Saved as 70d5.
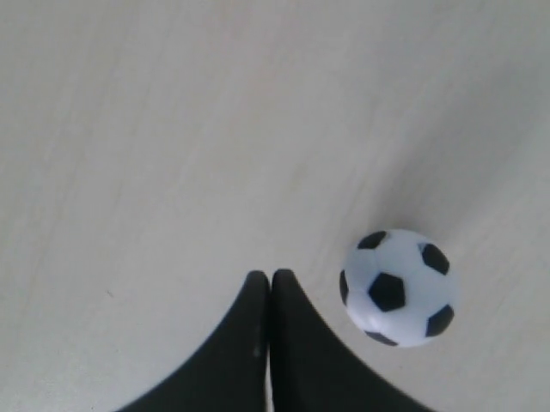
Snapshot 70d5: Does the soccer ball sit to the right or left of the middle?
right
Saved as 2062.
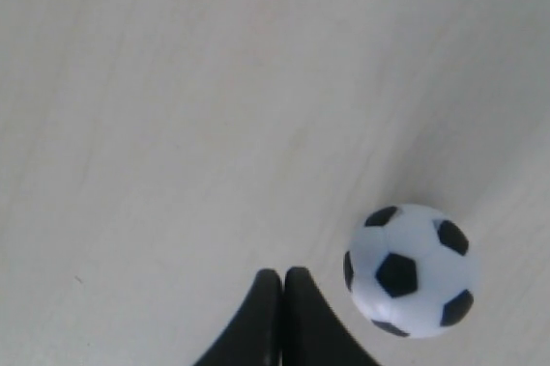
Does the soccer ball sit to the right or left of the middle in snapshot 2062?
right
